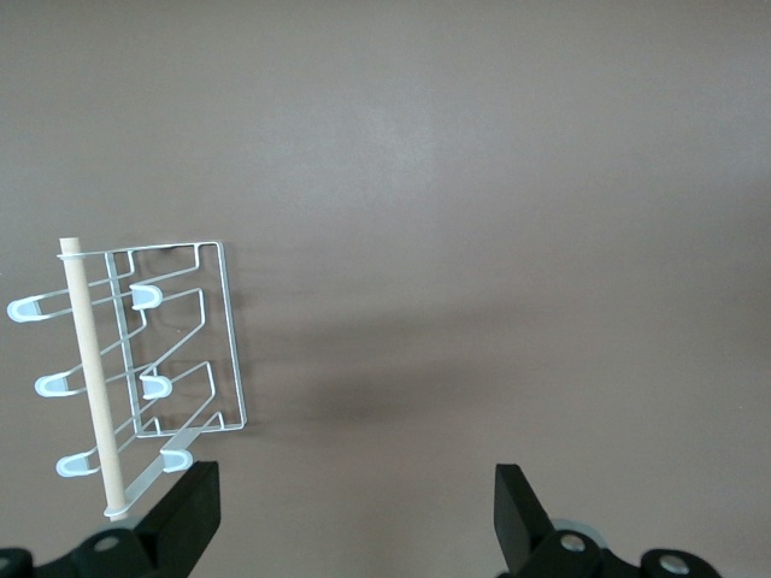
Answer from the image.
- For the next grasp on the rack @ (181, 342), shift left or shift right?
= left
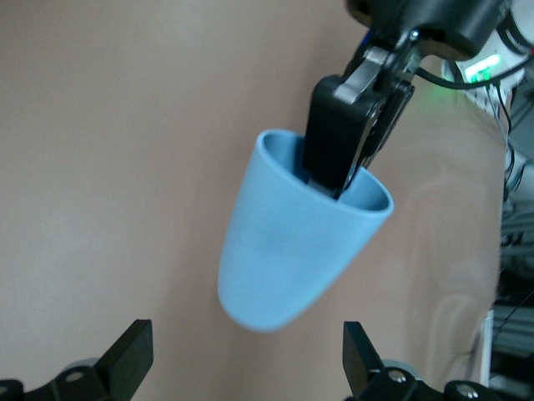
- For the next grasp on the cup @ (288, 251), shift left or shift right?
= right
